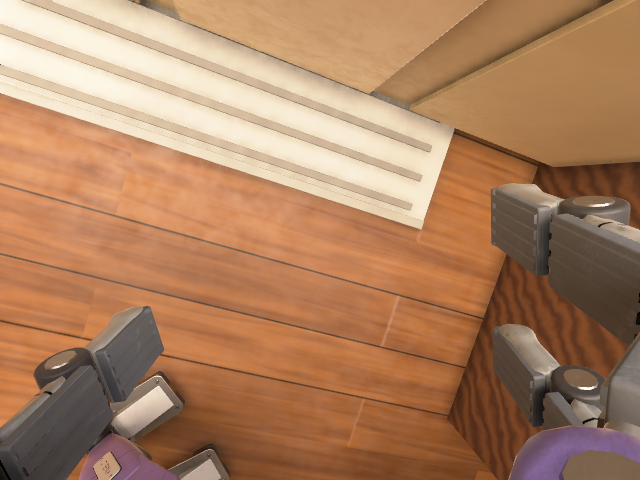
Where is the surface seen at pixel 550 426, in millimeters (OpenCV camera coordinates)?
(66, 54, 109)

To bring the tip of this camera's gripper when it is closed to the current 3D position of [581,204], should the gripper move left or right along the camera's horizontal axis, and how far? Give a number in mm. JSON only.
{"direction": "right", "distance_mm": 65}

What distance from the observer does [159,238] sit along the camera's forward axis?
0.771 meters

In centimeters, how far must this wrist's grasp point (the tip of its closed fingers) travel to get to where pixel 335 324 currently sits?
73.9

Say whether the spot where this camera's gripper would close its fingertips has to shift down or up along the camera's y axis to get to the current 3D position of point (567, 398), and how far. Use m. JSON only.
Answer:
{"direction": "down", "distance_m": 0.020}

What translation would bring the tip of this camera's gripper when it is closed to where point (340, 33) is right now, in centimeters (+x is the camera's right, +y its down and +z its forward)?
(3.0, -32.0, 39.4)

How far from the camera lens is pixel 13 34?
0.657 metres

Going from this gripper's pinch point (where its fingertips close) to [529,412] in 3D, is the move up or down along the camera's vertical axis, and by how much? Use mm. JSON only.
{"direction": "down", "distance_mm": 30}

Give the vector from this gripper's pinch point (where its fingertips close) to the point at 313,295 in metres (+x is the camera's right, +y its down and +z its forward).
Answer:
(-0.014, 0.098, 0.700)

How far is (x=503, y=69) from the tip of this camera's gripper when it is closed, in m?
0.493

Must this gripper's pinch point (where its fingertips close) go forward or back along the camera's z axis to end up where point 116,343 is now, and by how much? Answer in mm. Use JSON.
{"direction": "back", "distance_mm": 21}

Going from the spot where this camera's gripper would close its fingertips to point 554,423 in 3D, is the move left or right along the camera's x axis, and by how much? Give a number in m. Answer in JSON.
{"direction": "right", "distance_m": 0.067}

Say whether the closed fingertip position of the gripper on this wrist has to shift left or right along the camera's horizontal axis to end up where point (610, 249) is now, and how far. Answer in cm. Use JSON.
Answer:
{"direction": "right", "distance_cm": 5.8}

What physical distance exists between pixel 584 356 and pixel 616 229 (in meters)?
0.729

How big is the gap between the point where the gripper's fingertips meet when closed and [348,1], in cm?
43.8

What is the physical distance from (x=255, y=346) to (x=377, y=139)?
0.523 metres

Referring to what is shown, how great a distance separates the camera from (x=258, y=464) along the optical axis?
878 millimetres

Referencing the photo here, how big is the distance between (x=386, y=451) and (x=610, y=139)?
0.815m

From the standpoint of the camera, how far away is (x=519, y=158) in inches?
34.89

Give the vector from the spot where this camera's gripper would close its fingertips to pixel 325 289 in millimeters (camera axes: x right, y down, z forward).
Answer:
(13, 85, 703)
